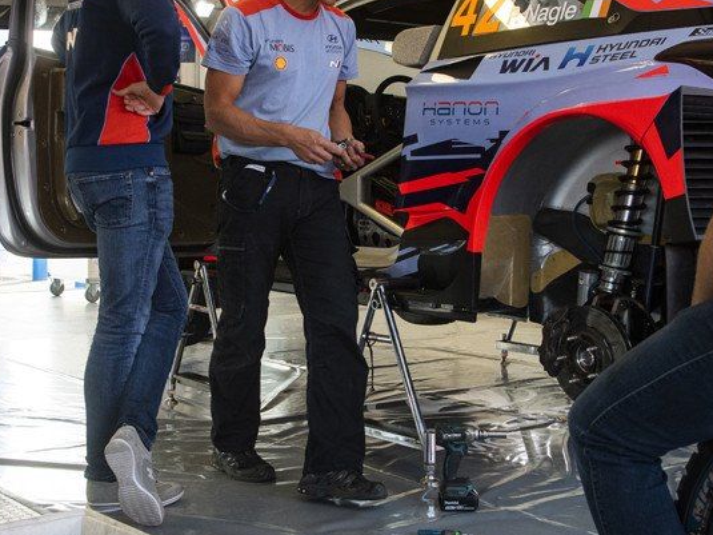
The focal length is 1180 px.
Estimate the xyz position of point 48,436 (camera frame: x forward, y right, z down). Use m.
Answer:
(4.42, -1.16, 0.64)

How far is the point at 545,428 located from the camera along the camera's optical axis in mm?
4654

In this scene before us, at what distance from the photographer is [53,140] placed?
517 cm

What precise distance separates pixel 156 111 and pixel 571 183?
5.15 feet

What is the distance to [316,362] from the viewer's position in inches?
140

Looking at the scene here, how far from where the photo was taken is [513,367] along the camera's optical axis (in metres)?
6.20

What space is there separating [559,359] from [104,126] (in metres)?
1.58

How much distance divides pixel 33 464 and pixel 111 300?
909 mm

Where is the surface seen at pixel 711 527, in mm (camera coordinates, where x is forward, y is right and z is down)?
(2063, 612, 449)

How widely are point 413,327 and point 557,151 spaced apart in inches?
153

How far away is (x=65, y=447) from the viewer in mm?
4256

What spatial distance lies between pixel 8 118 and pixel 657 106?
9.09ft

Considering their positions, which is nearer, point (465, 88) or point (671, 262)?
point (671, 262)

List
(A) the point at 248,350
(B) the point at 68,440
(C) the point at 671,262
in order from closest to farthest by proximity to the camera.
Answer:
1. (C) the point at 671,262
2. (A) the point at 248,350
3. (B) the point at 68,440

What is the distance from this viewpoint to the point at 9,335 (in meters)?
7.29

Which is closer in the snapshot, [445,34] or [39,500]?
[39,500]

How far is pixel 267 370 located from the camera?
604 centimetres

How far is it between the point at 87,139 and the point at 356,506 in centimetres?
132

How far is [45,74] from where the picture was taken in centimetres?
507

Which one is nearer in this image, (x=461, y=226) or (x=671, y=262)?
(x=671, y=262)

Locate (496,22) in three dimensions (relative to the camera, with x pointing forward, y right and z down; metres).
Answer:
(4.07, 0.48, -0.84)

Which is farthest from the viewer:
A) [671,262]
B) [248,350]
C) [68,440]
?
[68,440]

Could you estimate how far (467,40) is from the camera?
13.6 feet
